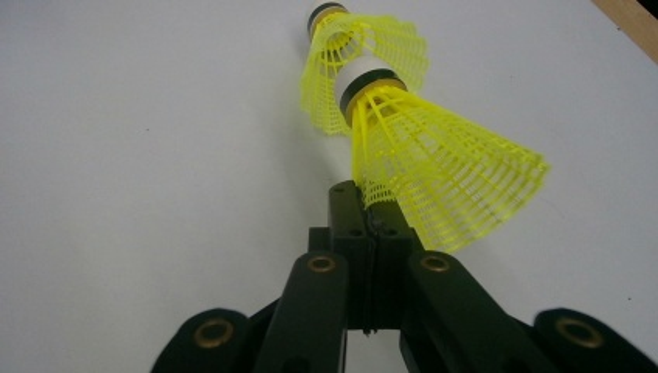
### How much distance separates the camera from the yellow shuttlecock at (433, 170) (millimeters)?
around 112 mm

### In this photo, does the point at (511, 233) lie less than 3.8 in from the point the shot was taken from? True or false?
false

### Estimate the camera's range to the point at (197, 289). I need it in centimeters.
around 14.3 cm

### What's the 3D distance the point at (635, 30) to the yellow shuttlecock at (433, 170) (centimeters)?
around 31.9 cm

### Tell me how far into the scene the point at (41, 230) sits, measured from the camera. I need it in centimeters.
around 14.1 cm

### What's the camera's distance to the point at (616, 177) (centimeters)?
around 20.7 cm

